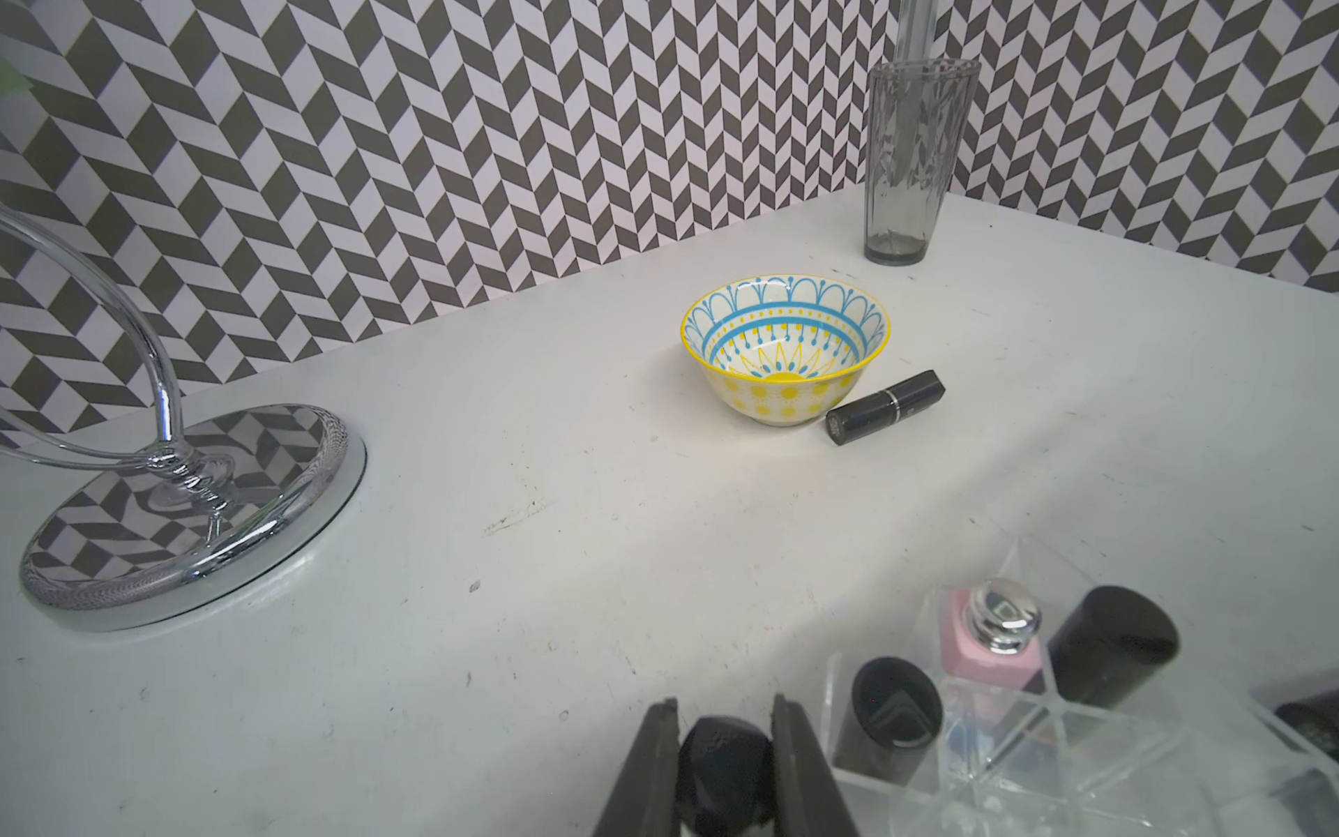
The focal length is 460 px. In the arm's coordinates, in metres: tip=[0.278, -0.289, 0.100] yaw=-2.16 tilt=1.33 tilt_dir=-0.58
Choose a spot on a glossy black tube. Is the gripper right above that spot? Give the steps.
Glossy black tube: pixel (725, 769)
Where the gripper would land: (729, 834)
Offset right in the image ~ 0.003 m
Offset up in the image ~ -0.014 m, ignoring height (the point only appears above the landing spot because of the viewpoint)
Image right, in the arm's axes = (cos(yaw), sin(yaw)) = (cos(-2.16), sin(-2.16)) = (-0.556, -0.831)
Image up, in the arm's axes = (-sin(yaw), cos(yaw)) = (0.831, -0.556)
Move = offset right * image right + offset up * image up = 0.003 * (-0.556, -0.831) + (-0.014) * (0.831, -0.556) = (-0.013, 0.005) m
New position = tip + move = (0.278, -0.289) + (-0.013, 0.005) = (0.265, -0.284) m
Distance to move = sqrt((-0.013)**2 + 0.005**2) = 0.014 m
Lined up (within 0.02 m)? 0.014 < 0.02, so yes
